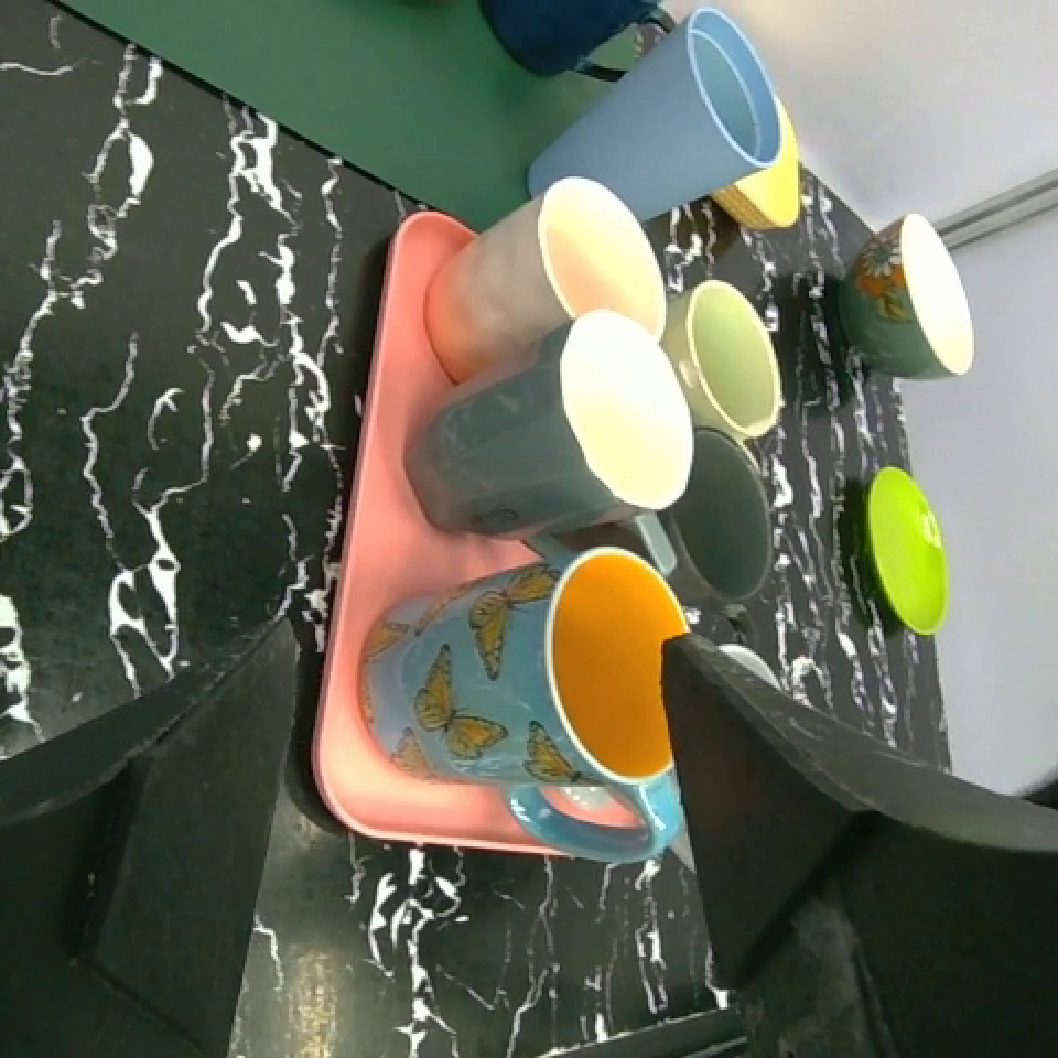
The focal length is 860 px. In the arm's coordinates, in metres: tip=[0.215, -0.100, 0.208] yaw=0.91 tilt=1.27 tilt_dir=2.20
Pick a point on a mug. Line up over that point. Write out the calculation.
Mug: at (514, 682)
Going straight down, the gripper lands at: (93, 717)
Offset right in the image ≈ 0.102 m
Offset up in the image ≈ 0.014 m
Image right, in the arm's axes = (cos(yaw), sin(yaw)) = (cos(0.91), sin(0.91)) = (0.614, 0.790)
Image up, in the arm's axes = (-sin(yaw), cos(yaw)) = (-0.790, 0.614)
Move = offset right × image right + offset up × image up = 0.102 × (0.614, 0.790) + 0.014 × (-0.790, 0.614) = (0.052, 0.089) m
Goal = tip + move = (0.215, -0.100) + (0.052, 0.089) = (0.267, -0.011) m
Distance to move = √(0.052² + 0.089²) = 0.103 m
Already lined up (within 0.02 m)? 0.103 ≥ 0.02, so no
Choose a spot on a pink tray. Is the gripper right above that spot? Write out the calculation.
Pink tray: at (400, 556)
Going straight down, the gripper lands at: (93, 717)
Offset right in the image ≈ 0.122 m
Offset up in the image ≈ 0.081 m
Image right, in the arm's axes = (cos(yaw), sin(yaw)) = (cos(0.91), sin(0.91)) = (0.614, 0.790)
Image up, in the arm's axes = (-sin(yaw), cos(yaw)) = (-0.790, 0.614)
Move = offset right × image right + offset up × image up = 0.122 × (0.614, 0.790) + 0.081 × (-0.790, 0.614) = (0.011, 0.146) m
Goal = tip + move = (0.215, -0.100) + (0.011, 0.146) = (0.226, 0.046) m
Distance to move = √(0.011² + 0.146²) = 0.146 m
Lined up (within 0.02 m)? 0.146 ≥ 0.02, so no
